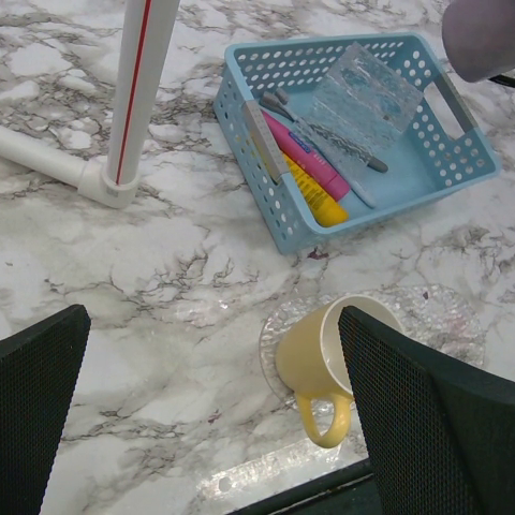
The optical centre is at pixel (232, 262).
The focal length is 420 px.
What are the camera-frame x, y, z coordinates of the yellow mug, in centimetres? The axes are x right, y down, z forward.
[6.0, 7.6, 32.1]
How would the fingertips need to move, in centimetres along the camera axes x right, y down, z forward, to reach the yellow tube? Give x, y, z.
[10.6, -7.6, 29.8]
